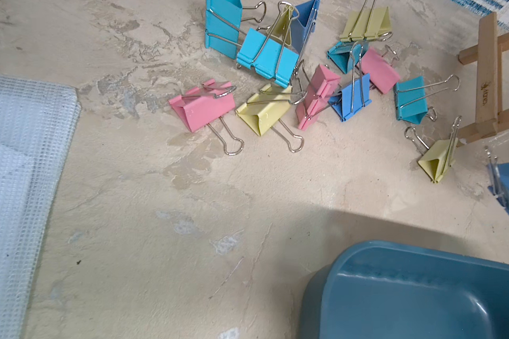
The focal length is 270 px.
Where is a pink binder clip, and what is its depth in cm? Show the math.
Location: (383, 75)
Opposite edges: (368, 50), (397, 82)
Span in pixels = sqrt((397 - 368)^2 + (82 - 50)^2) = 43 px
Actual span: about 4.9 cm
Depth = focal length * actual span / span in pixels = 270 * 4.9 / 43 = 30.8 cm
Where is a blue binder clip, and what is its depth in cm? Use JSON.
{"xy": [225, 8], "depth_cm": 23.3}
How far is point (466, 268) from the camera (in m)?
0.23
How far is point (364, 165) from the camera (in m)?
0.29
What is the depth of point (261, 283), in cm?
22.0
